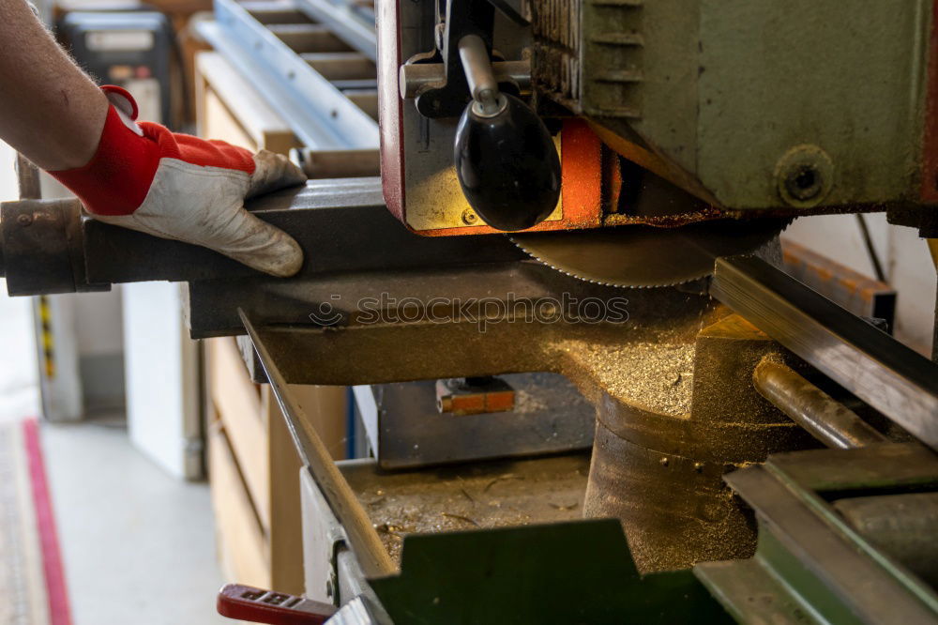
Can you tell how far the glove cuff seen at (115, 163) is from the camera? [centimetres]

138 cm

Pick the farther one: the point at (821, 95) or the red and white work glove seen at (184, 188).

The red and white work glove seen at (184, 188)

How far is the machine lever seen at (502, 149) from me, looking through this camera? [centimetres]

117 cm

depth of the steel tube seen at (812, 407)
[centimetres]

121 cm

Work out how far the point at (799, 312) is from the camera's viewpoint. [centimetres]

122 cm

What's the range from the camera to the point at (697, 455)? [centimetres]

132 cm

